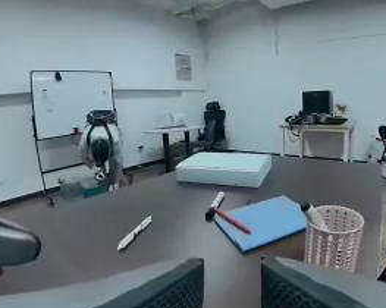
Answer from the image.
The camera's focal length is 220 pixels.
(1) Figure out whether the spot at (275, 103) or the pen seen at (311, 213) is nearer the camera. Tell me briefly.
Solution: Looks like the pen seen at (311, 213).
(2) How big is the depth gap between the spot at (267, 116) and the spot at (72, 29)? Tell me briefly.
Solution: by 1.04 m
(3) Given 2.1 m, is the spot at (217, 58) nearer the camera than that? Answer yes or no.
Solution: no
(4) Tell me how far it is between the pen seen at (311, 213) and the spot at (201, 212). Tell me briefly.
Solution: 0.34 m or so.
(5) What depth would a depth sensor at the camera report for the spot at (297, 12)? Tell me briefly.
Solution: Estimated at 3.29 m.
